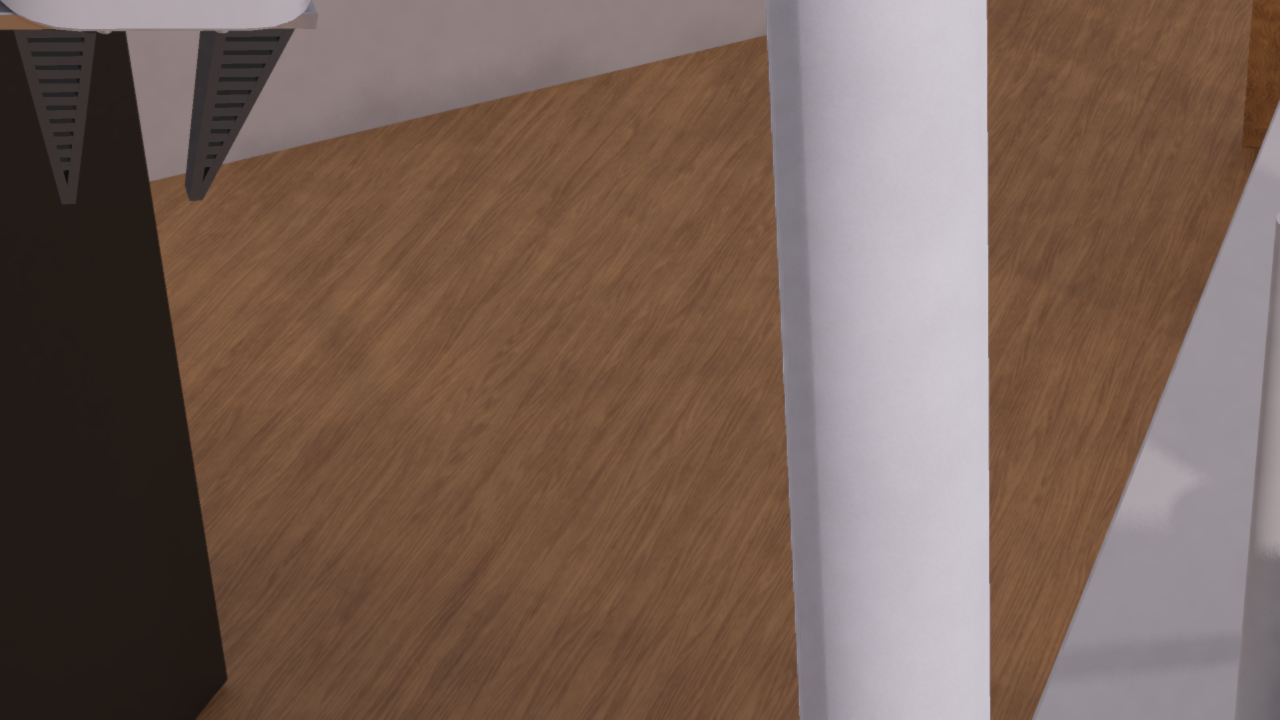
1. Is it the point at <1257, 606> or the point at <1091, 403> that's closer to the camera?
the point at <1257, 606>
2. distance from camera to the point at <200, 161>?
0.834 metres
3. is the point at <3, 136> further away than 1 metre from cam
yes
